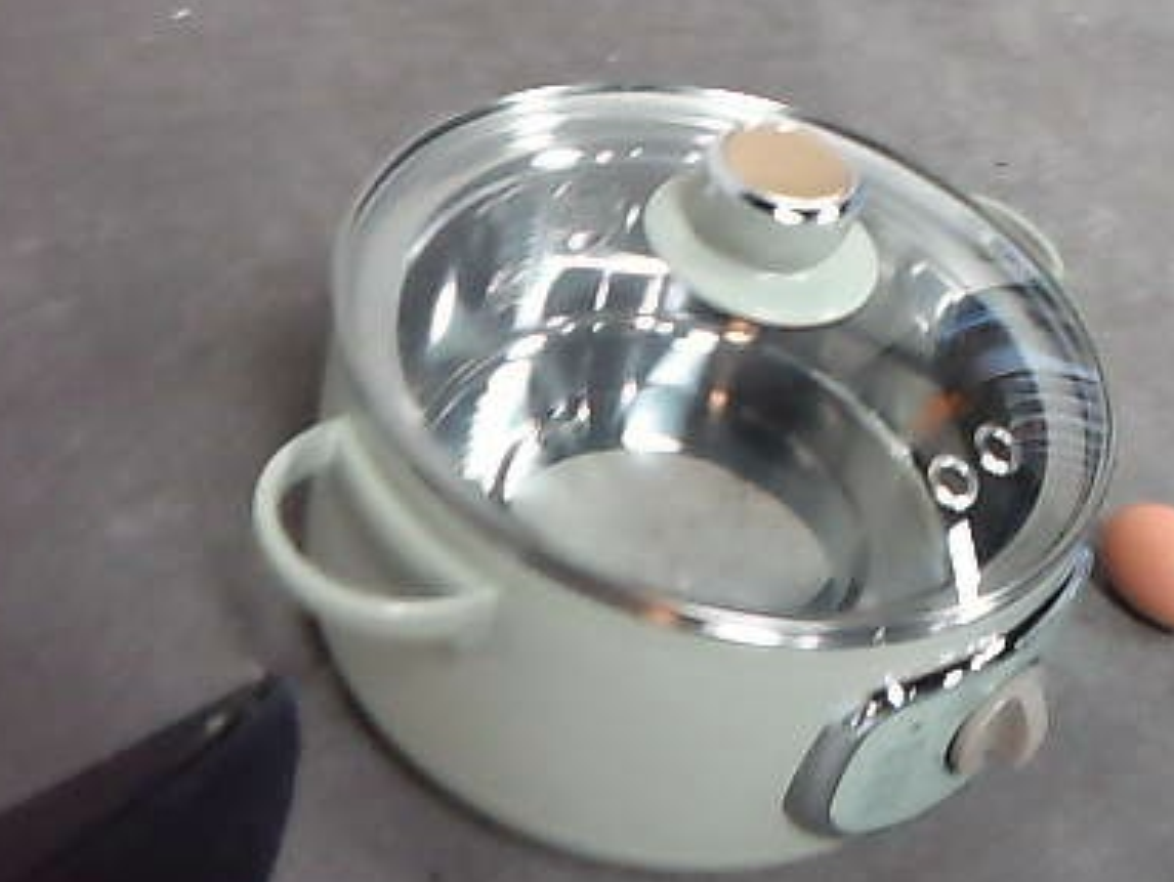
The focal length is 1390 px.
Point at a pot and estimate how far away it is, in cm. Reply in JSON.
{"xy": [656, 677], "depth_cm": 34.6}
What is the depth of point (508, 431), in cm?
47.6
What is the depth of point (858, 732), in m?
0.363
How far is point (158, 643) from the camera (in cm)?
45.4
